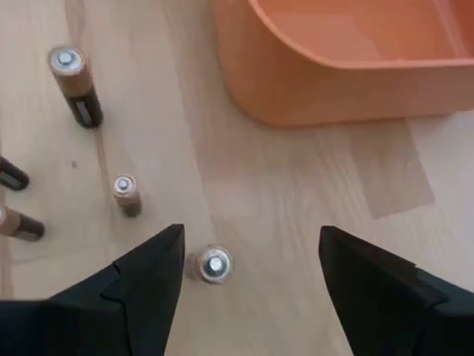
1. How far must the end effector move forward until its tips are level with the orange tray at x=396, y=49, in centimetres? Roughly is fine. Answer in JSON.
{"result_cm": 14}
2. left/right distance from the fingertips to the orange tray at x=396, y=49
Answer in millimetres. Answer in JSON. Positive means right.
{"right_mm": 107}
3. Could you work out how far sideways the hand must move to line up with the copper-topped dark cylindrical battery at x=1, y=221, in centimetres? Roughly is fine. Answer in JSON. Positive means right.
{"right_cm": -9}
